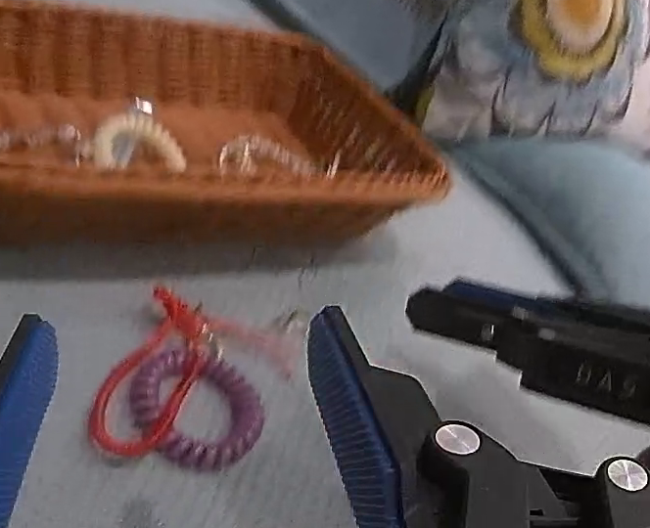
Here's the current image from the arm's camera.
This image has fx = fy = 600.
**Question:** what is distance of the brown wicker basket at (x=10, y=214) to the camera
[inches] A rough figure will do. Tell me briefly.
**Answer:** Close to 9 inches.

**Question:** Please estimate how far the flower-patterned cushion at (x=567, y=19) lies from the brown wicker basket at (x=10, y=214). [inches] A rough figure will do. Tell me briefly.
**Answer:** Roughly 22 inches in a straight line.

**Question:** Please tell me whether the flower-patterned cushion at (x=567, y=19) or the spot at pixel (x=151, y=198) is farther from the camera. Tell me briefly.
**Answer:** It's the flower-patterned cushion at (x=567, y=19).

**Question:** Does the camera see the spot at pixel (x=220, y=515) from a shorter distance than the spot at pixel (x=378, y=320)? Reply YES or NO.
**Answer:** YES

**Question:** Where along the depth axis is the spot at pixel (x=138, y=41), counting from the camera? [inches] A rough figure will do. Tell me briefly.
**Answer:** About 14 inches from the camera.

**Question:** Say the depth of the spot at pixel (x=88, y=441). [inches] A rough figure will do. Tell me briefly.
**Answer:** That's 8 inches.

